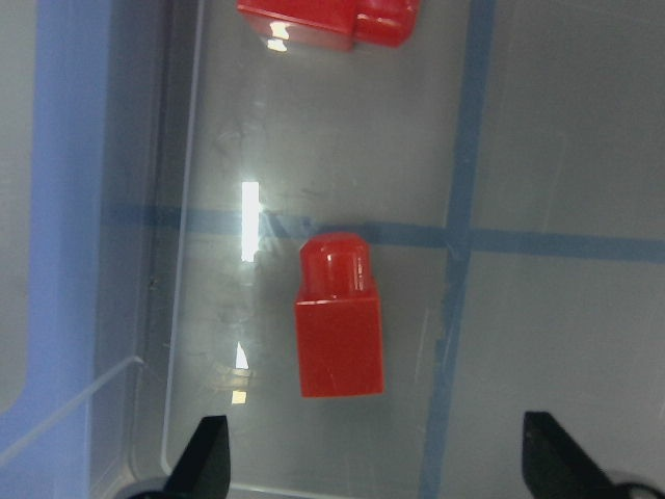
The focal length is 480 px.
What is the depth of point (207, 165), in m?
0.192
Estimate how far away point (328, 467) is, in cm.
21.8
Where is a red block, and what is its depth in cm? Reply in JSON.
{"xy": [341, 322], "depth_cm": 16.6}
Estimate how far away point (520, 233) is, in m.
0.197
